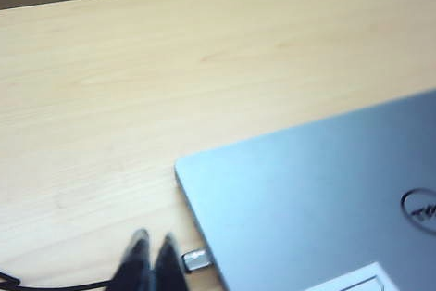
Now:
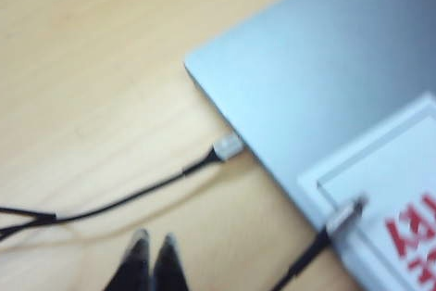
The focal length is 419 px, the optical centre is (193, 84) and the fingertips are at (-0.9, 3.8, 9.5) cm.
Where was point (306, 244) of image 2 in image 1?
out of view
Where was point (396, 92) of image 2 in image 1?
[352, 251]
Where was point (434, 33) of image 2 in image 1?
[392, 207]
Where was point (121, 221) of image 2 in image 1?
out of view
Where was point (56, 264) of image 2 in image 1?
out of view
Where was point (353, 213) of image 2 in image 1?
out of view
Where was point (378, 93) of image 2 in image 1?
[336, 248]
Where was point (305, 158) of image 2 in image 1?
out of view
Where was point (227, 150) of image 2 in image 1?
[196, 263]
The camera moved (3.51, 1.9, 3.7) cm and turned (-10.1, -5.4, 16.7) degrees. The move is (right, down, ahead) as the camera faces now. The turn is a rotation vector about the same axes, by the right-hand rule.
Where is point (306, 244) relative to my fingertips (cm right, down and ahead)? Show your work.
In image 1: out of view, so can't triangulate
Depth ≈ 22.4 cm
Right of the camera = (x - centre x) × depth / focal length = (306 - 193) × 22.4 / 419 = 6.0 cm
Down from the camera = (y - centre y) × depth / focal length = (244 - 84) × 22.4 / 419 = 8.6 cm
Offset = (right, down, depth) - fingertips = (6.0, 8.6, 22.4) - (-0.9, 3.8, 9.5) = (6.9, 4.8, 12.9) cm
Is that point where the fingertips would close? no
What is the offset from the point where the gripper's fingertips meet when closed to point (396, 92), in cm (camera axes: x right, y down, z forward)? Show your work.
In image 1: (352, 251)
Lens distortion: small
With the camera's turn undone = (352, 251) rotated by (10.1, 5.4, -16.7) degrees = (422, 119)
Disparity in y = 119 - 92 = 27 px
Pixels from centre = 119 - 84 = 35 px
Depth = (focal length × move down - pixels from centre × move ahead) / disparity = (419 × 1.9 - 35 × 3.7) / 27 = (796.1 - 129.5) / 27 = 666.6 / 27 = 24.7 cm
Right of the camera = (x - centre x) × depth / focal length = (396 - 193) × 24.7 / 419 = 12.0 cm
Down from the camera = (y - centre y) × depth / focal length = (92 - 84) × 24.7 / 419 = 0.5 cm
Offset = (right, down, depth) - fingertips = (12.0, 0.5, 24.7) - (-0.9, 3.8, 9.5) = (12.9, -3.3, 15.2) cm
Is that point where the fingertips would close? no
